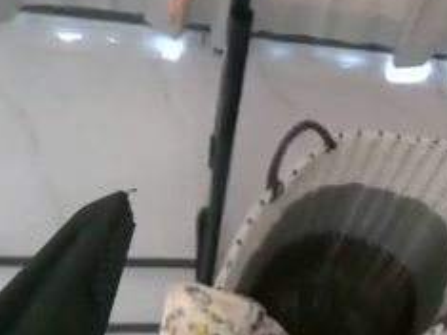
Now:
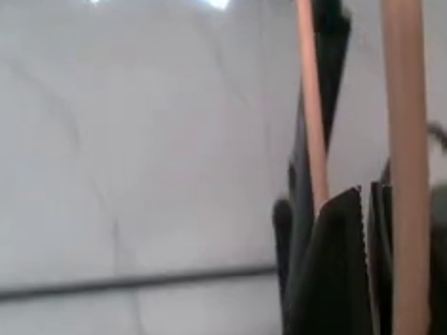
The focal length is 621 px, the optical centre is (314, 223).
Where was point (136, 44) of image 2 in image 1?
[96, 77]
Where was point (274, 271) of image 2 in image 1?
[193, 265]
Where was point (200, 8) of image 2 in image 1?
[154, 57]
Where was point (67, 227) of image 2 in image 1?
[17, 213]
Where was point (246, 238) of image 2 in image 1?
[171, 238]
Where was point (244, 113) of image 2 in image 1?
[181, 141]
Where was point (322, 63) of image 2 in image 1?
[232, 36]
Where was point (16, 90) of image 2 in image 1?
out of view
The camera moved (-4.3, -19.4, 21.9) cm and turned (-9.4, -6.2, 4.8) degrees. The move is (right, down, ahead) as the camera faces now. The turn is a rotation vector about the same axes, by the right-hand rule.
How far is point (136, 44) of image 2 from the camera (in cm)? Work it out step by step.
Same point in image 1: (96, 77)
Lens distortion: small
Without the rotation = (96, 77) rotated by (9.4, 6.2, -4.8) degrees = (144, -12)
Disparity in y = -12 - 44 = -56 px
Pixels from centre = -12 - 223 = -235 px
Depth = (focal length * move down - pixels from centre * move ahead) / disparity = (621 * (-19.4) - (-235) * 21.9) / (-56) = (-12047.4 - (-5146.5)) / (-56) = -6900.9 / (-56) = 123.2 cm
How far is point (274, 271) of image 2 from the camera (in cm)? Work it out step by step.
Same point in image 1: (193, 265)
Lens distortion: small
Without the rotation = (193, 265) rotated by (9.4, 6.2, -4.8) degrees = (261, 170)
Disparity in y = 170 - 271 = -101 px
Pixels from centre = 170 - 223 = -53 px
Depth = (focal length * move down - pixels from centre * move ahead) / disparity = (621 * (-19.4) - (-53) * 21.9) / (-101) = (-12047.4 - (-1160.7)) / (-101) = -10886.7 / (-101) = 107.8 cm
